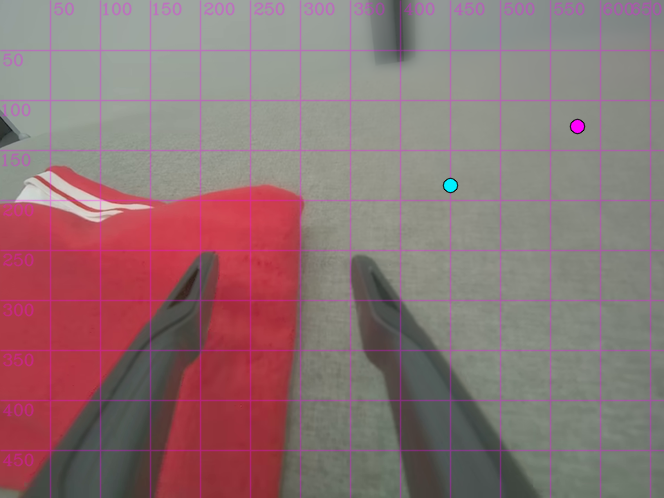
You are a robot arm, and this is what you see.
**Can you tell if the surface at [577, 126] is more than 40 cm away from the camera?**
No

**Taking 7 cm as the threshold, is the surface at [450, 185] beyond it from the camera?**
Yes

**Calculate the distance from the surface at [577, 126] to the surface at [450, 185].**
Looks like 7.6 cm.

